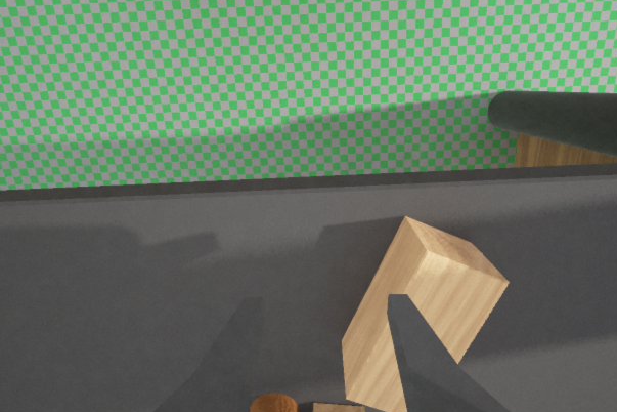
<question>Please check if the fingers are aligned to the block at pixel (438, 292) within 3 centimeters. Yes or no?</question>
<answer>no</answer>
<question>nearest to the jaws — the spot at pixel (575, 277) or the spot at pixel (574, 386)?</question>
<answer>the spot at pixel (575, 277)</answer>
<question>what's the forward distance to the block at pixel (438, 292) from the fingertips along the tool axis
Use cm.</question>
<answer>3.1 centimeters</answer>
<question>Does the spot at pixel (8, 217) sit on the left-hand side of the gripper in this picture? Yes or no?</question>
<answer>yes</answer>
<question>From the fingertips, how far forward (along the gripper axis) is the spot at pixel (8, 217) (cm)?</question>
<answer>7.8 centimeters</answer>
